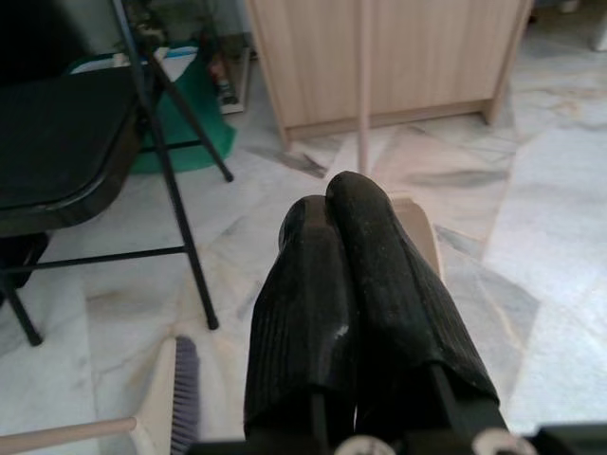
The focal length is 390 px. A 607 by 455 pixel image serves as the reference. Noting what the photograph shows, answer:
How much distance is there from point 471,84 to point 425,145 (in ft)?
0.61

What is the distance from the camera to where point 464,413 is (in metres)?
0.07

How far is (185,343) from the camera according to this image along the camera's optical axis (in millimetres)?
787

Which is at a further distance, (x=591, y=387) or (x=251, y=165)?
(x=251, y=165)

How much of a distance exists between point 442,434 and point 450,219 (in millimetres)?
899

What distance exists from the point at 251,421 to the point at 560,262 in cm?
91.2

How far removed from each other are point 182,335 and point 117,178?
1.307 ft

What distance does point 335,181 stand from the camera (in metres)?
0.10

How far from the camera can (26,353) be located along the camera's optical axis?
85.4 cm

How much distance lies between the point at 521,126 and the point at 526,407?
722 mm

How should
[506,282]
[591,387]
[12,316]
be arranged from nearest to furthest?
[591,387] < [506,282] < [12,316]

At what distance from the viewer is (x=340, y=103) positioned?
39.91 inches

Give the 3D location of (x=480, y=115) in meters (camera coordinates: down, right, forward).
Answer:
(-0.305, 0.494, 1.086)

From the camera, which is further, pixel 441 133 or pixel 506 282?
pixel 441 133

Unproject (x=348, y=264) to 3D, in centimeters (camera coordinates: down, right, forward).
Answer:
(0.7, 0.7, 6.7)

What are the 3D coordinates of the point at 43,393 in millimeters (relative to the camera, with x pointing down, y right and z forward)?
(356, -548, 793)

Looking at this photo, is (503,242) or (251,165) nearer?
(503,242)

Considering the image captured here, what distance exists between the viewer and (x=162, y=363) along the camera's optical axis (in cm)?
71.6

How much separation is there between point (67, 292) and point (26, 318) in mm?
115

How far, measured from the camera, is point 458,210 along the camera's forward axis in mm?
910

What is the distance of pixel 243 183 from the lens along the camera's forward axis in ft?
3.52

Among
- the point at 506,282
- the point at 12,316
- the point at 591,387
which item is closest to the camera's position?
the point at 591,387

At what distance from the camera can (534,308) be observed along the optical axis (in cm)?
75.3
